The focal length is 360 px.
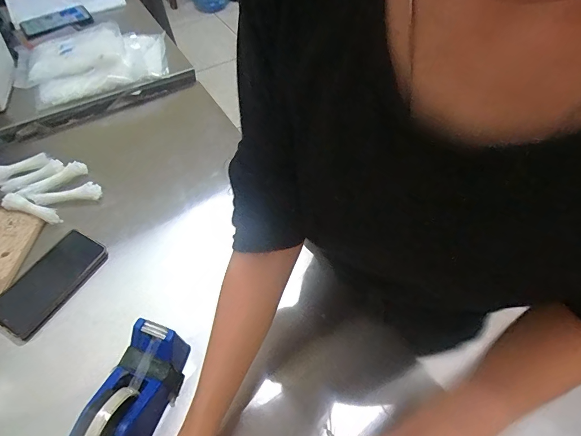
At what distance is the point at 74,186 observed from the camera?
0.633m

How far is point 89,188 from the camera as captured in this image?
600 mm

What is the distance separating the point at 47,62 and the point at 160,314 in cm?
62.4

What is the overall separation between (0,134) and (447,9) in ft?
2.843

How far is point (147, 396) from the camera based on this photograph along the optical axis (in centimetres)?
37.6

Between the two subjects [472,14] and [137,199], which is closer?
[472,14]

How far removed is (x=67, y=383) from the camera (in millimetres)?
556

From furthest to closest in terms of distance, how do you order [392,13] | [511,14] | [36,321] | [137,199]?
[137,199] > [36,321] > [392,13] > [511,14]

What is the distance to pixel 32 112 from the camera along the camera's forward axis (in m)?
0.718

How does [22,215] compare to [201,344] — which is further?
[201,344]

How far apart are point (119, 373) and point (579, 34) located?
1.512 ft

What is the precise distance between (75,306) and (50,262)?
3.36 inches

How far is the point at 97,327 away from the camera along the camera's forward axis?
0.592 meters

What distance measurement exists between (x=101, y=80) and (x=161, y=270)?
451 millimetres

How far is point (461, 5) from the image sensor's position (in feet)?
0.550

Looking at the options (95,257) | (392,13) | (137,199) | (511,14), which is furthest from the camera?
(137,199)

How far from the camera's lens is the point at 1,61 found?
72.9cm

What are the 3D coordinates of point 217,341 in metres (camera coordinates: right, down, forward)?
(-0.072, 0.119, 0.339)

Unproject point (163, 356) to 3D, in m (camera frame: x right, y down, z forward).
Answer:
(-0.147, 0.159, 0.399)

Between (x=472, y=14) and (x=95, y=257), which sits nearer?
(x=472, y=14)

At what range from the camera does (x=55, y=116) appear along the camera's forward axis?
0.731 m

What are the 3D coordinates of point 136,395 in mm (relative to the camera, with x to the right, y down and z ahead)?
(-165, 190, 369)

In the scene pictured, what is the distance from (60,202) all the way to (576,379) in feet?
2.323
